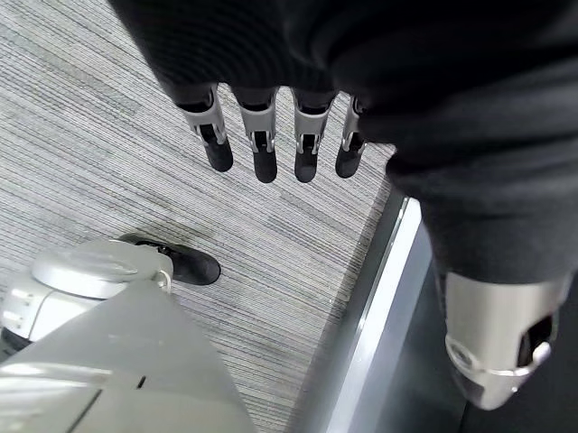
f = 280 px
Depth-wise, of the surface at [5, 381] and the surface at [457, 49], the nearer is the surface at [457, 49].
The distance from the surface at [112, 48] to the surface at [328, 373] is 71.3 cm.
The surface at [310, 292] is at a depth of 60.9 cm.
